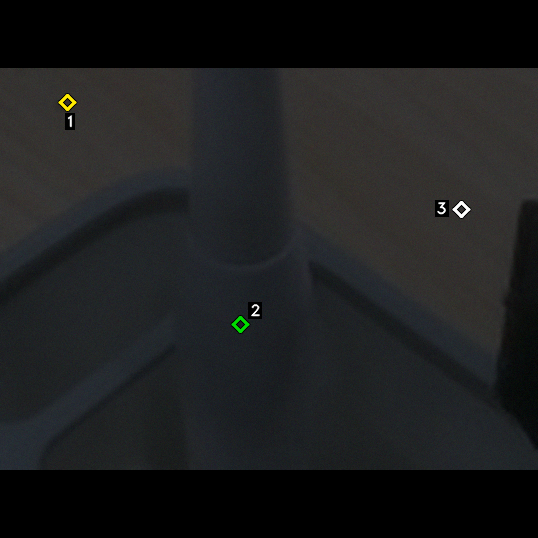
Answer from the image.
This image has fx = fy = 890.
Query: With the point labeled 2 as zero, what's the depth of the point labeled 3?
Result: Roughly 204 mm
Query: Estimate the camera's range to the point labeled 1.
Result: Roughly 368 mm
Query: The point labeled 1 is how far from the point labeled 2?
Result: Roughly 259 mm
